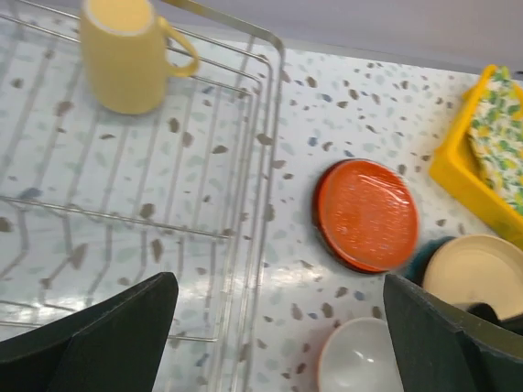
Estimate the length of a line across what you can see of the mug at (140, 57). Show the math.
Actual size ≈ 11.2 cm
Edges: (82, 57), (198, 57)
Size in the image = 198 − 82 = 116 px
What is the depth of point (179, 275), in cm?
38.6
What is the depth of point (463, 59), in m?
0.682
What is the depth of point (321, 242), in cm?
46.0
